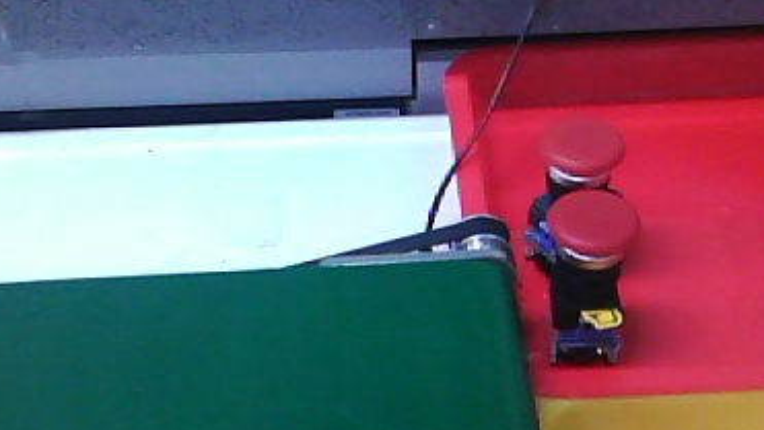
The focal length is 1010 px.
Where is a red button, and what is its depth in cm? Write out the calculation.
Position in the image: (594, 223)
Edge pixels: (548, 224), (639, 224)
Size in pixels = 639 - 548 = 91 px
Real size ≈ 3.6 cm
Depth = focal length * real size / size in pixels = 1010 * 3.6 / 91 = 40.0 cm
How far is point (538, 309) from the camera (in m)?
0.485
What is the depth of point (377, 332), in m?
0.387
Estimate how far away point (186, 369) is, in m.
0.377
